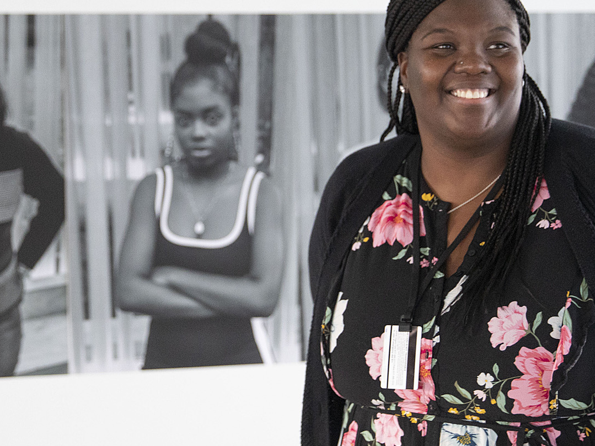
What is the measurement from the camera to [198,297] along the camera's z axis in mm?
2964

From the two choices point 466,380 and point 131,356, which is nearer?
point 466,380

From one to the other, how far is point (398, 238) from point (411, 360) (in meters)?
0.19

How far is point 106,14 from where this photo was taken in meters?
2.82

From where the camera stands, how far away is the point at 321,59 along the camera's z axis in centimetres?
298

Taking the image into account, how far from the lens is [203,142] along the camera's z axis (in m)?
2.91

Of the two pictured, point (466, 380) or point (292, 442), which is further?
point (292, 442)

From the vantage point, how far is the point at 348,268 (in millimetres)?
1652

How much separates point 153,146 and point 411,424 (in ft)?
5.00

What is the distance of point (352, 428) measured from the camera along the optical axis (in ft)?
5.34

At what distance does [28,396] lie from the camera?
2856mm

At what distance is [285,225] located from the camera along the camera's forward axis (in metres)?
3.00

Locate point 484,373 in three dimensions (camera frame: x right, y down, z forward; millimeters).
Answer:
(247, 200, 1494)

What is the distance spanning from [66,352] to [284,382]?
2.02ft

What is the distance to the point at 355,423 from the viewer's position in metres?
1.62

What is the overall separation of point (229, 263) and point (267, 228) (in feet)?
0.47

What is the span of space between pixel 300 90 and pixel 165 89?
0.38 m

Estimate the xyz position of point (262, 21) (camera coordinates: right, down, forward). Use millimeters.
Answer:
(-97, -554, 2931)

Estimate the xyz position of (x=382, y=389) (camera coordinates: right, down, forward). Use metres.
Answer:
(0.12, 0.23, 1.56)

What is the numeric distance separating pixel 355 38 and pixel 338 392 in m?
1.54
